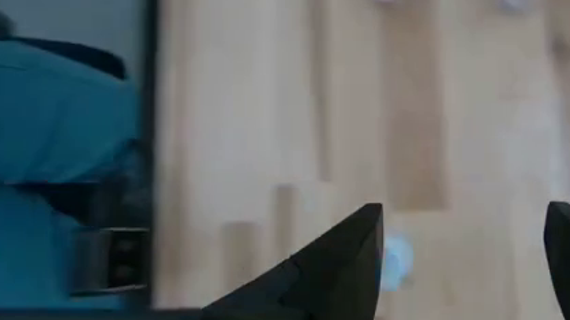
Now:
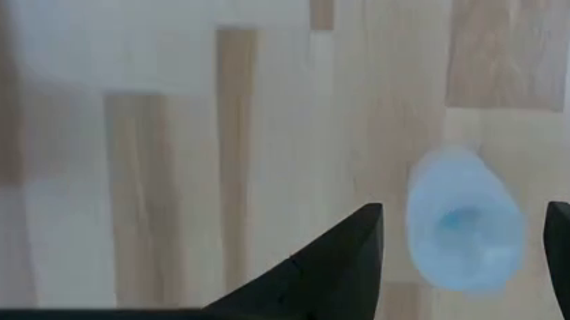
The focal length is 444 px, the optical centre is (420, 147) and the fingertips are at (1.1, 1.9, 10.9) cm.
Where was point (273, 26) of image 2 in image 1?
[301, 182]
